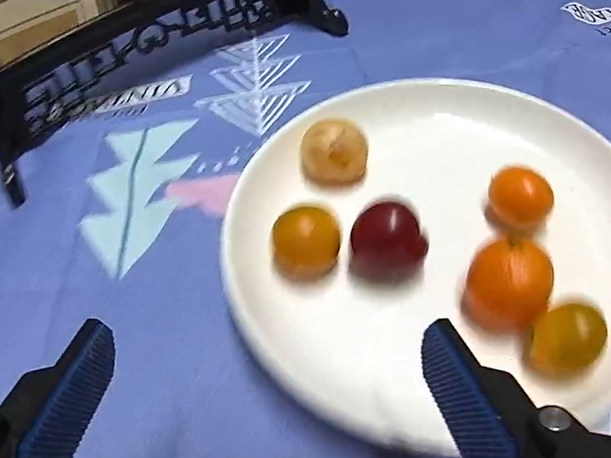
If the dark red fruit at column 390, row 246 and the small orange at column 518, row 192 are sorted by x with reverse=True, which ends up last, the small orange at column 518, row 192 or the dark red fruit at column 390, row 246?
Answer:
the dark red fruit
Suppose a robot labels objects in order along a horizontal pass, and the small orange at column 518, row 192 gets a later label than the tan round fruit at column 332, row 145. Did it start at the right or left?
Answer:
left
